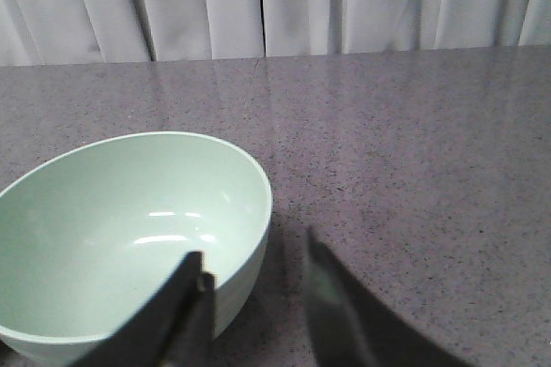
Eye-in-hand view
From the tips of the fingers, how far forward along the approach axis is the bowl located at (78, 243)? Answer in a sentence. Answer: Ignoring sideways offset, the bowl located at (78, 243) is ahead of the fingertips along the tool axis by 22.6 centimetres.
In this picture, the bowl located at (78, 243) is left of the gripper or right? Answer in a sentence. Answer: The bowl located at (78, 243) is positioned to the gripper's left.
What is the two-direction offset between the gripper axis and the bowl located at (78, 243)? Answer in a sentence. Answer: In the end effector's frame, pointing the fingers straight at the bowl located at (78, 243) calls for a shift of 14.1 centimetres to the left and 12.7 centimetres down.
